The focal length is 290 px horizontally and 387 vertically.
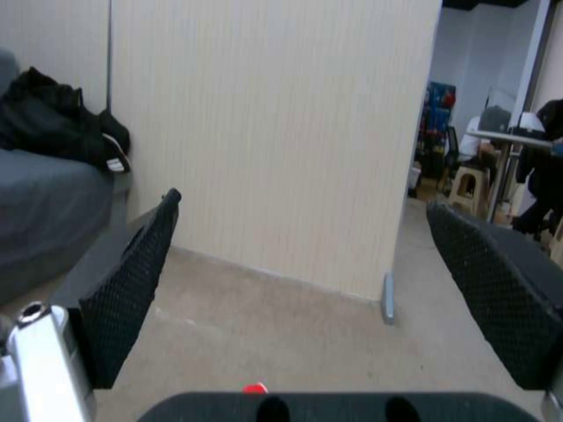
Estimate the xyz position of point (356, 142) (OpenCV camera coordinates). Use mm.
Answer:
(296, -207, 1145)

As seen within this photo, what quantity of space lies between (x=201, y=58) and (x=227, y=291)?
2.347ft

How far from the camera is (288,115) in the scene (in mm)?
1161

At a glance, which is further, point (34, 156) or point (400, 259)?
point (400, 259)

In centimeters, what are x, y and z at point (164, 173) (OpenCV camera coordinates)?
(-52.3, -12.8, 126.4)

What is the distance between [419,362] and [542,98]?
5302mm

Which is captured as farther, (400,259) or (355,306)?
(400,259)

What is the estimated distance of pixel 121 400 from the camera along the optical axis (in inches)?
24.91

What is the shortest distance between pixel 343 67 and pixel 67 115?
1.093 metres

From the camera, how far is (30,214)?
0.806 m

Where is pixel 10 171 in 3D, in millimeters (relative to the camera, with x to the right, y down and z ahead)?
(-775, -86, 804)

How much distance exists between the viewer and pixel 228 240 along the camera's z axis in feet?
4.198

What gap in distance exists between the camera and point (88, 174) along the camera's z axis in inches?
39.69

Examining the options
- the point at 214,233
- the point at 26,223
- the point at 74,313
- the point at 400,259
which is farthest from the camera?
the point at 400,259

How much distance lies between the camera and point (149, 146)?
49.28 inches

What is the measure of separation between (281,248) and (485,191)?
3.201 m

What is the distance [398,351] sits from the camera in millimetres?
969

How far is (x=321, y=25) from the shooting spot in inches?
42.91

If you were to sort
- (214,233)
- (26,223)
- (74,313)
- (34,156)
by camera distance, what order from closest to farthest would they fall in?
(74,313) < (26,223) < (34,156) < (214,233)

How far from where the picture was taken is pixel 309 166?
3.880 ft

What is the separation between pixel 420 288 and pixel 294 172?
2.668ft

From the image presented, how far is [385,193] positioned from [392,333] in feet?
1.349
